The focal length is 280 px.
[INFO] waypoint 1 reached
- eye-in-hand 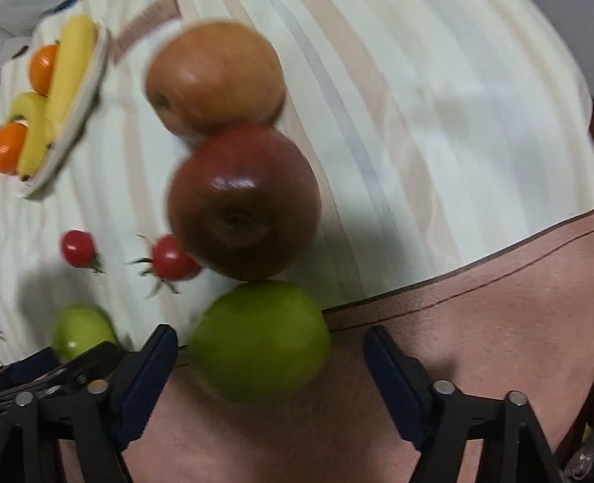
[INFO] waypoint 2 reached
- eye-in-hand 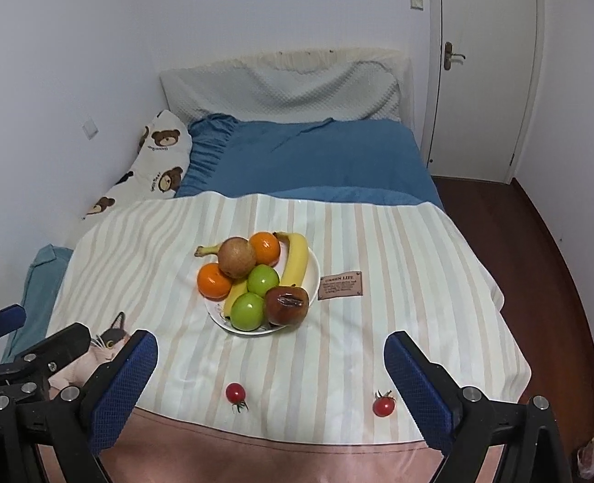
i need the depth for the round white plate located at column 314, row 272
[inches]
That's 17.8 inches.
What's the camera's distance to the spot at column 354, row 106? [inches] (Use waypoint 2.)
That's 57.9 inches.
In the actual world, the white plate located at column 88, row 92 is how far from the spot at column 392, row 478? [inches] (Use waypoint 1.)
It's about 13.5 inches.
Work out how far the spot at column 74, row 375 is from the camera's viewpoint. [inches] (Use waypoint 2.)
That's 12.7 inches.
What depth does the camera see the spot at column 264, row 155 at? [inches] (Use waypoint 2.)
Looks like 51.6 inches.
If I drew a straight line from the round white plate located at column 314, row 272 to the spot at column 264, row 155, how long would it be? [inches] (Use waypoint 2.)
Roughly 39.1 inches in a straight line.
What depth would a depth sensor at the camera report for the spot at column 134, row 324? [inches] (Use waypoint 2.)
It's 15.3 inches away.
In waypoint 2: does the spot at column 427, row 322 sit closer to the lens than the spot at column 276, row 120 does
yes
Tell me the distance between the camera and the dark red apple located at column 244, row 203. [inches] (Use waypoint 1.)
About 3.8 inches from the camera.
